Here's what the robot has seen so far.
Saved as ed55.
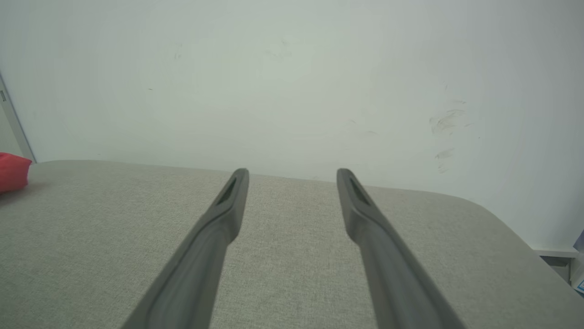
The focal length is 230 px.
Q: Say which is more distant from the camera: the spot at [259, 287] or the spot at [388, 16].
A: spot at [388, 16]
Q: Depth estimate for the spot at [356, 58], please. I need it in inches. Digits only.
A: 21.7
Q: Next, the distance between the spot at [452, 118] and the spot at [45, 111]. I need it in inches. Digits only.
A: 51.3
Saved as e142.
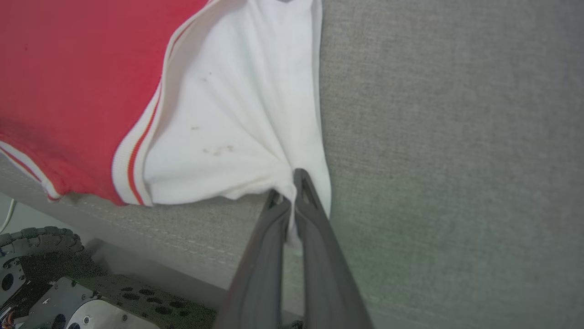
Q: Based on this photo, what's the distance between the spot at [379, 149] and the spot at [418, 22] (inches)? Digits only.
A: 3.1
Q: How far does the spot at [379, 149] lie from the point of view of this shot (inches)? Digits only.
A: 5.0
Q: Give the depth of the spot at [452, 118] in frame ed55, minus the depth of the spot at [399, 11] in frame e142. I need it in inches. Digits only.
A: 17.4
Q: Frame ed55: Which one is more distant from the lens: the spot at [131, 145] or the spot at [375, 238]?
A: spot at [131, 145]
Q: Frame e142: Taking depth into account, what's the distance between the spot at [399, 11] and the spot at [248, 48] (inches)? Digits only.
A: 3.7
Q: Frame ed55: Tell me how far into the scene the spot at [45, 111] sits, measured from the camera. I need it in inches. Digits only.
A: 29.1
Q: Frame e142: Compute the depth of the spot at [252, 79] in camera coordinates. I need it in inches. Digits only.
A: 5.4
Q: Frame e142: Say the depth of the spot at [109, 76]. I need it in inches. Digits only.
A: 6.4
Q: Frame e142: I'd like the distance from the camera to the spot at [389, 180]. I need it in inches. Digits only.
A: 5.0
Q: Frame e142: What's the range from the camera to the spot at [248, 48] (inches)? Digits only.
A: 5.5
